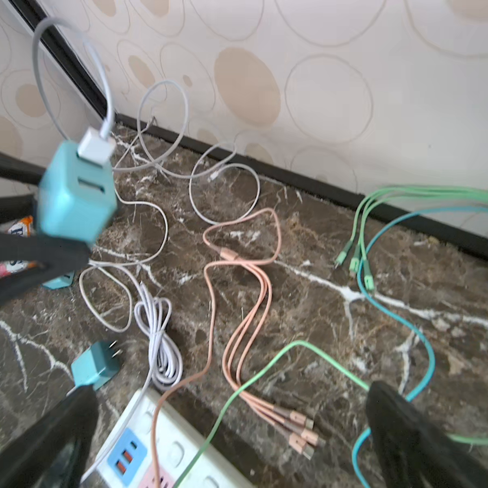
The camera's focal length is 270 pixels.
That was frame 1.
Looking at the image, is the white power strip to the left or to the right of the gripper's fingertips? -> left
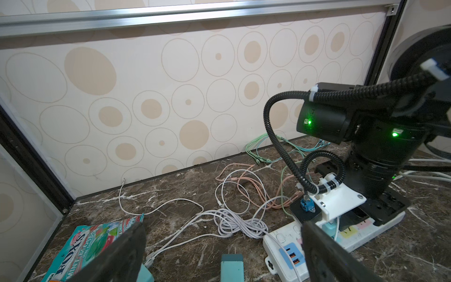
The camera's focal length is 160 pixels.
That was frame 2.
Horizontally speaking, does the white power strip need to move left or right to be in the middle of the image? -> left
